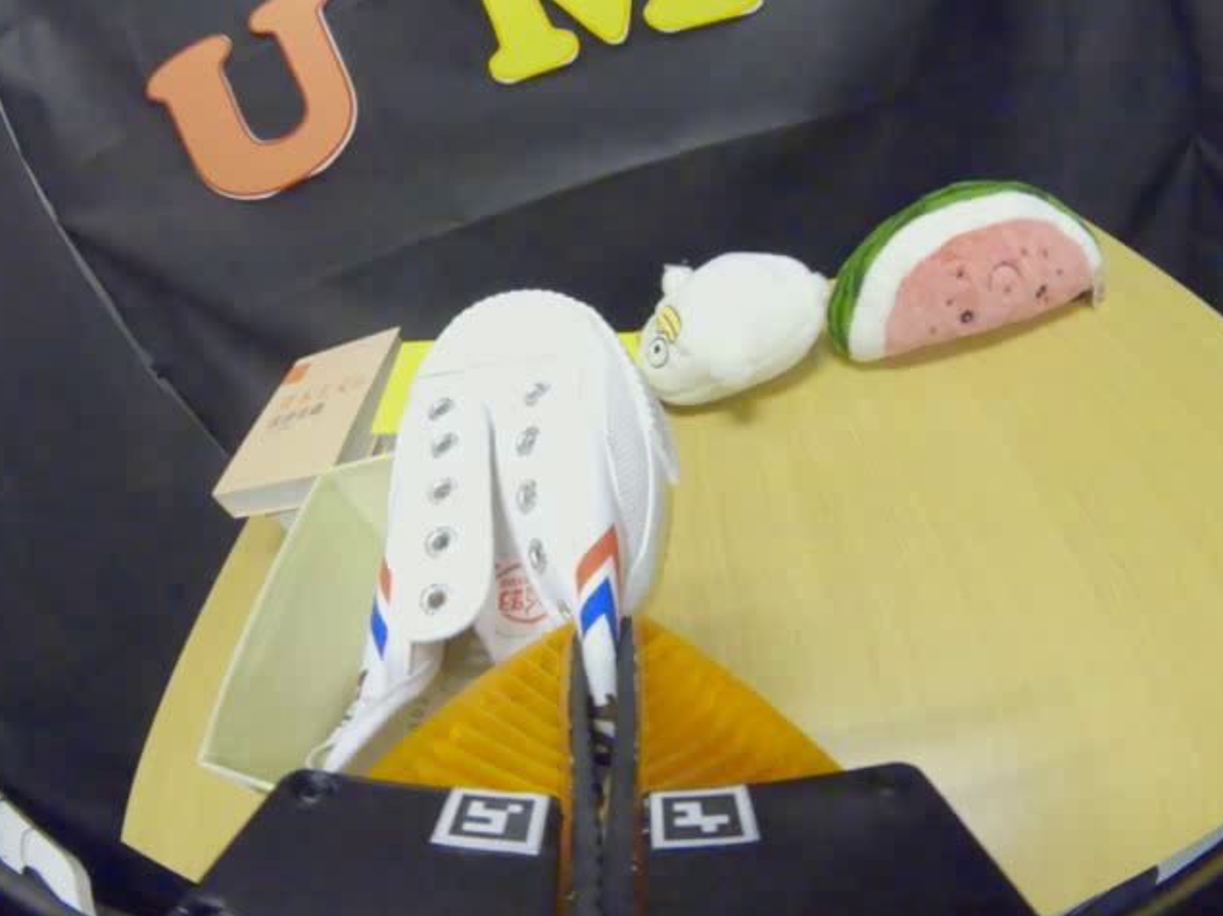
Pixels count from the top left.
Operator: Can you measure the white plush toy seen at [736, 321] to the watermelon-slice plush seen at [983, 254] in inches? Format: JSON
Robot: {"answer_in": 10}
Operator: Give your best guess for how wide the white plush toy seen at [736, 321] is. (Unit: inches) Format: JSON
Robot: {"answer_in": 7}
